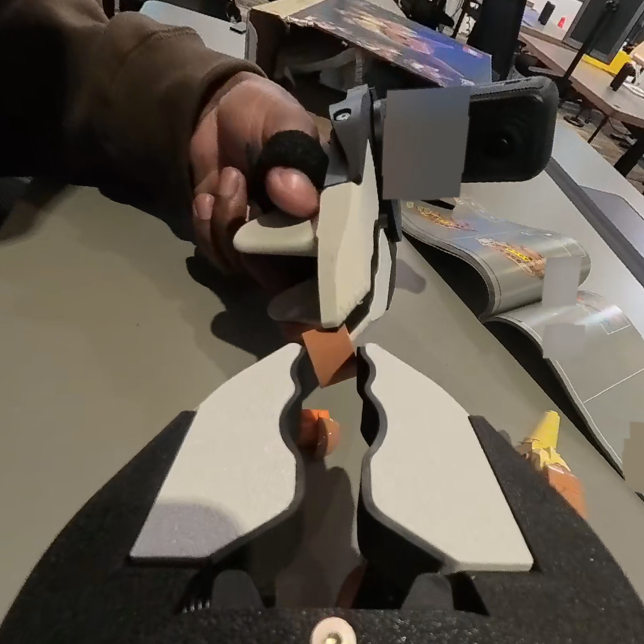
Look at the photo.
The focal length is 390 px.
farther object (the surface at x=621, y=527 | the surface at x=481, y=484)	The surface at x=621, y=527
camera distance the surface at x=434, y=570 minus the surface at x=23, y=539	-8 cm
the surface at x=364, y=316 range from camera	15 cm
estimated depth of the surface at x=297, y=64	51 cm
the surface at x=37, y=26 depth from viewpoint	24 cm
